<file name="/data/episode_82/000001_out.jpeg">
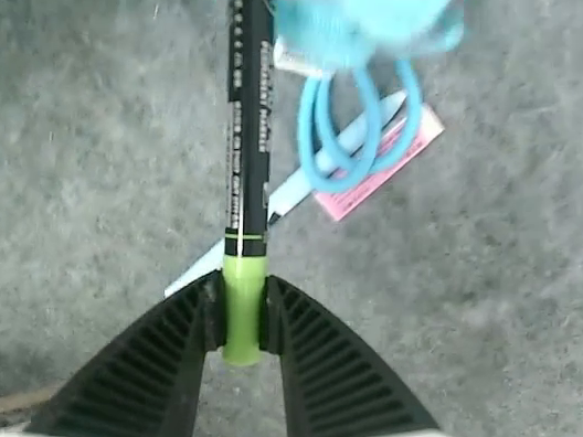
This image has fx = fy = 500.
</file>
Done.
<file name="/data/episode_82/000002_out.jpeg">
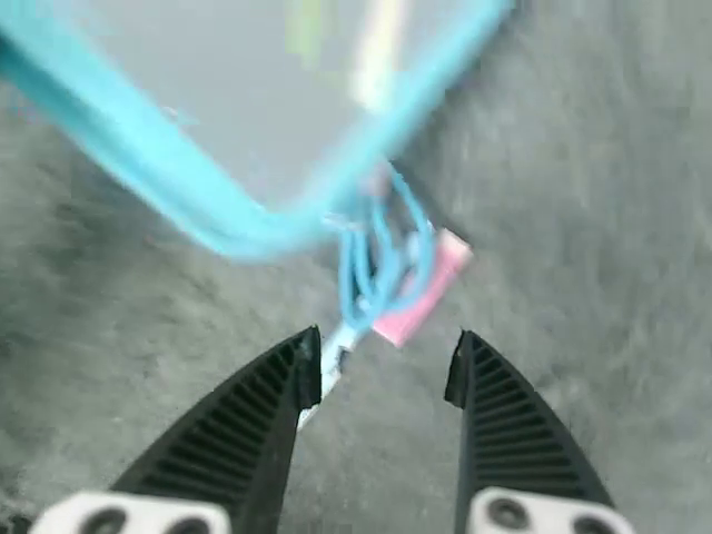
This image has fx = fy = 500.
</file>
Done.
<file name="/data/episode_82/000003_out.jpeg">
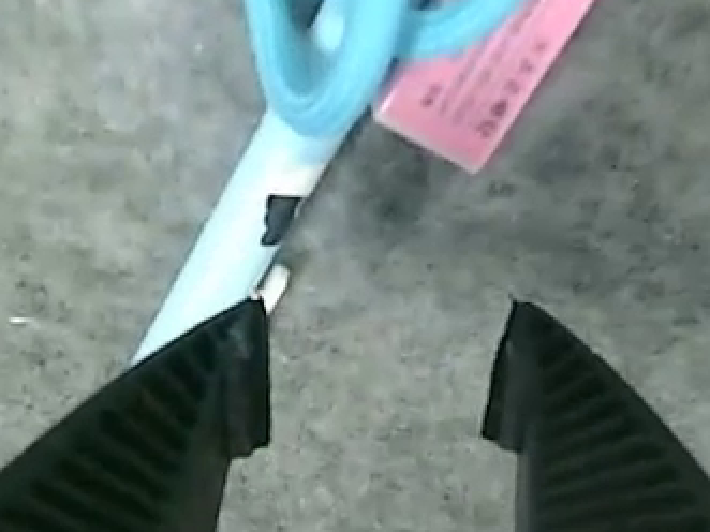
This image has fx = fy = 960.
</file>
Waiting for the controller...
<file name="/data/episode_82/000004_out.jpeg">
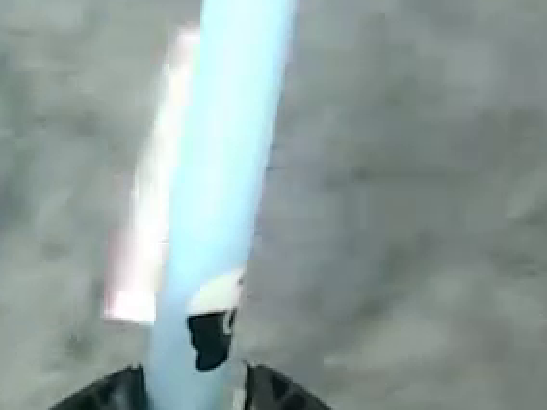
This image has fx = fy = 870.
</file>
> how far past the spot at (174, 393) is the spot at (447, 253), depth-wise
Roughly 0.078 m.
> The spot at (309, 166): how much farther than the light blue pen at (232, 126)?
Roughly 0.087 m.
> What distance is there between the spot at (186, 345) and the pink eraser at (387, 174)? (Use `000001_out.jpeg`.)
Roughly 0.149 m.
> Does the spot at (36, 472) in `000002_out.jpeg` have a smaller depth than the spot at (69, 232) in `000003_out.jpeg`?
No.
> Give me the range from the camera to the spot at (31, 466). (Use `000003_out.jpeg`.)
Roughly 0.098 m.
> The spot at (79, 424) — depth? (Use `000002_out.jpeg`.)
Roughly 0.269 m.
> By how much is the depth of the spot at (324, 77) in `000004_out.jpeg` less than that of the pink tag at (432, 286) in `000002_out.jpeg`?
0.055 m.
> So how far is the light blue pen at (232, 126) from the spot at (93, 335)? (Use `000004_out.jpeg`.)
Roughly 0.102 m.
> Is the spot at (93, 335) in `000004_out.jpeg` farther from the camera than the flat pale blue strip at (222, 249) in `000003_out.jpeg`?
Yes.
